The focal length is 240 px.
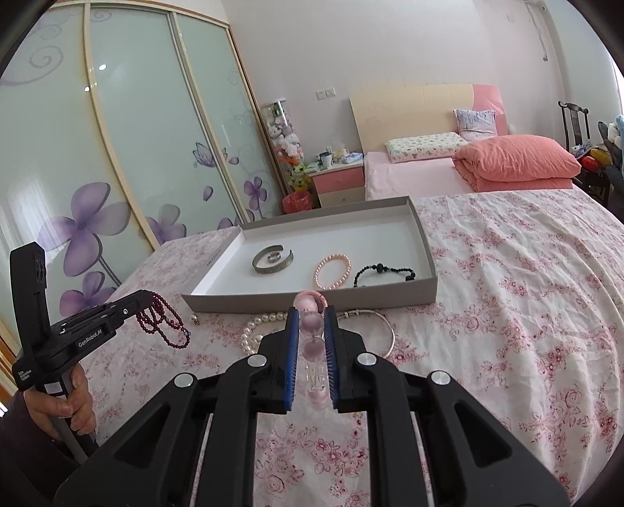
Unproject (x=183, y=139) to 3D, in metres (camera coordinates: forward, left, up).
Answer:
(1.212, 0.787, 0.704)

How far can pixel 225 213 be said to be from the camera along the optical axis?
62.20 inches

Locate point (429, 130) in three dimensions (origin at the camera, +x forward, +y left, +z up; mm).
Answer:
(1748, -1041, 1092)

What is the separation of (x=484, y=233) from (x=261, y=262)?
0.343 m

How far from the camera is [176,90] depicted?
1104 millimetres

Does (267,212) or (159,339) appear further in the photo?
(267,212)

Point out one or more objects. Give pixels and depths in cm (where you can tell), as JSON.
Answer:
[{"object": "small pearl earring", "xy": [194, 319], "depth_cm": 29.7}, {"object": "pink bead bracelet", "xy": [311, 330]}]

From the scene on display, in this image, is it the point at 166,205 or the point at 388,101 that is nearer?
the point at 166,205

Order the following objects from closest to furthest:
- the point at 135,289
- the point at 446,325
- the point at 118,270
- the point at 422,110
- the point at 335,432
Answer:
the point at 335,432
the point at 446,325
the point at 135,289
the point at 118,270
the point at 422,110

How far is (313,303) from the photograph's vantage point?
0.427 feet

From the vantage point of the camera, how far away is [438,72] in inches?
57.74

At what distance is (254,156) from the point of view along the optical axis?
1.962 m

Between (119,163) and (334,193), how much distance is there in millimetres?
1649

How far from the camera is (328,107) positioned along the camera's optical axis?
1921 mm

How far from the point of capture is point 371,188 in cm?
135.8

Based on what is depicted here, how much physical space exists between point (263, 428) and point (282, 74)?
8.096ft

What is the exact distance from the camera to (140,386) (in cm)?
21.6

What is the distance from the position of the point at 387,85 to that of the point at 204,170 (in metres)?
1.693
